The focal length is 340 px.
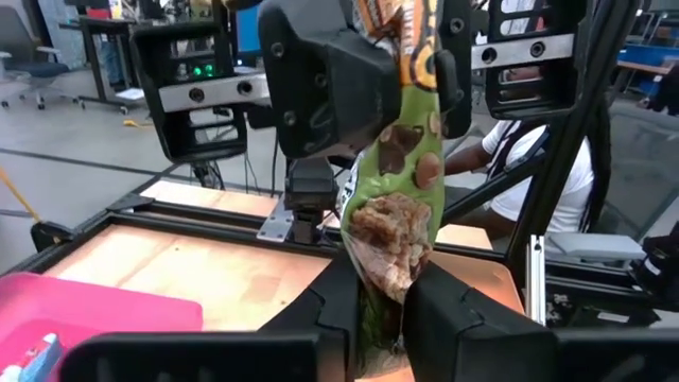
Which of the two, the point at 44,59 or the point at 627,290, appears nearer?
the point at 627,290

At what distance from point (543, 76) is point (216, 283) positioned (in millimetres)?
506

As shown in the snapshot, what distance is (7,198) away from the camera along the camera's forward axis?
2.206 metres

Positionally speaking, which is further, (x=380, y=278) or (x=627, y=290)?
(x=627, y=290)

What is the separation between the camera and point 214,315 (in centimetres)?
47.3

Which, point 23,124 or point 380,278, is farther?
point 23,124

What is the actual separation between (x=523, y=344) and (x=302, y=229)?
563 mm

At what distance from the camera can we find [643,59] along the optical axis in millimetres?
4421

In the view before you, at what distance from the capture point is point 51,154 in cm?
283.4

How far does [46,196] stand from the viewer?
2.287 metres

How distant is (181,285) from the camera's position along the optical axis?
516 mm

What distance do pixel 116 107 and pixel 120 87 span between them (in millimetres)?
360

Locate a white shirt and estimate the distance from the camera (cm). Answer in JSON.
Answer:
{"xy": [499, 143], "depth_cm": 121.6}

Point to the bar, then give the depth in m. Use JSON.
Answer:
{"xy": [383, 271], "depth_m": 0.080}

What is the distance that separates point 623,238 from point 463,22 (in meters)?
1.227

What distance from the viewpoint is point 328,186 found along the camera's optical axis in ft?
1.835

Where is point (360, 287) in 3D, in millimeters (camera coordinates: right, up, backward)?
(4, -23, -85)

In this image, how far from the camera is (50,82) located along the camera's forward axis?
13.687 feet

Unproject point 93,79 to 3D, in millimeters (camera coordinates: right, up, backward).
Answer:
(-3124, 1451, -4274)
